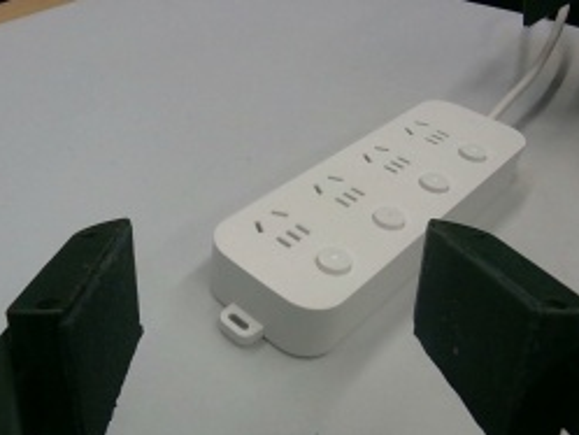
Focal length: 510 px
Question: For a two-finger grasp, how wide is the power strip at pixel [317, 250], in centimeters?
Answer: 7.3

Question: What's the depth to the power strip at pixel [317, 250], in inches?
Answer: 8.6

